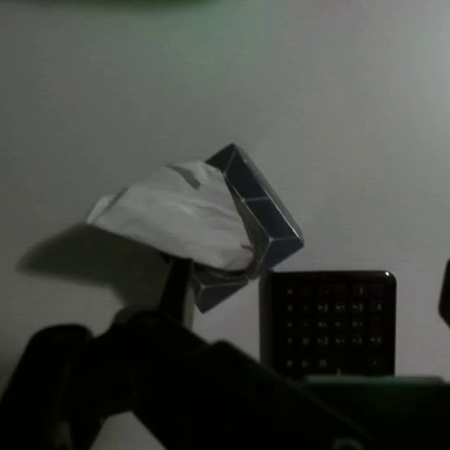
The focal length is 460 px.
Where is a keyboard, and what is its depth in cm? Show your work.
Pixel: (332, 325)
Opposite edges: (269, 325), (394, 323)
Size in the image = √((394 − 269)² + (325 − 323)²) = 125 px
Real size ≈ 13.8 cm
Depth = focal length × real size ÷ size in the image = 460 × 13.8 ÷ 125 = 50.8 cm
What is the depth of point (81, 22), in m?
0.54
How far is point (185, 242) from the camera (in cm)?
39.4
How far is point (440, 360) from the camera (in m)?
0.53
